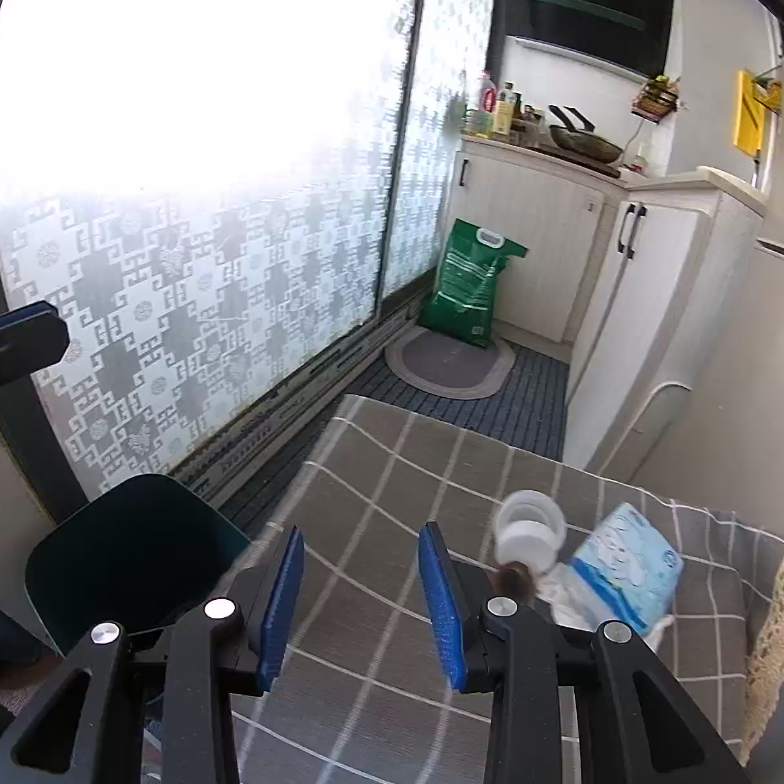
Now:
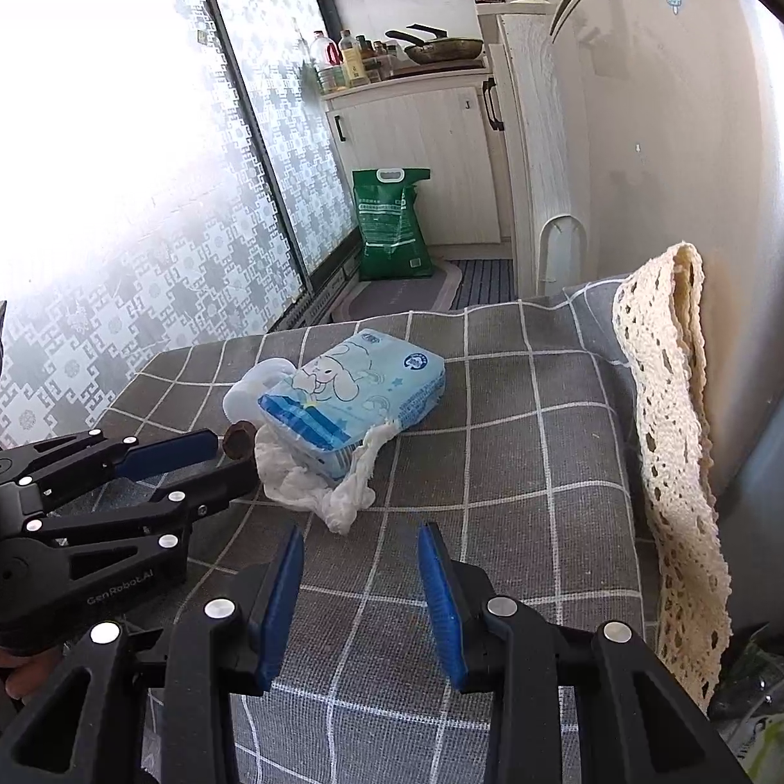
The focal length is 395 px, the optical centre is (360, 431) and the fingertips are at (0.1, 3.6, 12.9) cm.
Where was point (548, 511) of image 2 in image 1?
[716, 691]
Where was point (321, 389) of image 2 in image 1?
[618, 567]
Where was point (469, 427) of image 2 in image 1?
[676, 616]
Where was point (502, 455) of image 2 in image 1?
[693, 644]
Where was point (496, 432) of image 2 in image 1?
[690, 624]
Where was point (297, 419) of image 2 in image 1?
[606, 595]
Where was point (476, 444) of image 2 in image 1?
[678, 631]
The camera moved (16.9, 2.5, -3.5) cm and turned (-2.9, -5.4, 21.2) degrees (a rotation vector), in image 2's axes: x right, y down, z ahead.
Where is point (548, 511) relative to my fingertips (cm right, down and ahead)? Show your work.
Match in image 1: (716, 691)
Lens distortion: too large to triangulate
Depth by eye ≈ 12.4 cm
Right of the camera ≈ 6.6 cm
Down from the camera ≈ 2.8 cm
Offset = (right, down, depth) − fingertips = (6.6, 2.8, 12.4) − (0.1, 3.6, 12.9) = (6.5, -0.8, -0.5) cm
Between the fingers? no
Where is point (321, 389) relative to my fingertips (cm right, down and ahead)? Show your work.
Match in image 1: (618, 567)
Lens distortion: too large to triangulate
Depth by eye ≈ 17.4 cm
Right of the camera = (x − centre x) × depth ÷ focal length = (321 − 360) × 17.4 ÷ 395 = -1.7 cm
Down from the camera = (y − centre y) × depth ÷ focal length = (389 − 431) × 17.4 ÷ 395 = -1.9 cm
Offset = (right, down, depth) − fingertips = (-1.7, -1.9, 17.4) − (0.1, 3.6, 12.9) = (-1.8, -5.5, 4.5) cm
Between the fingers? no
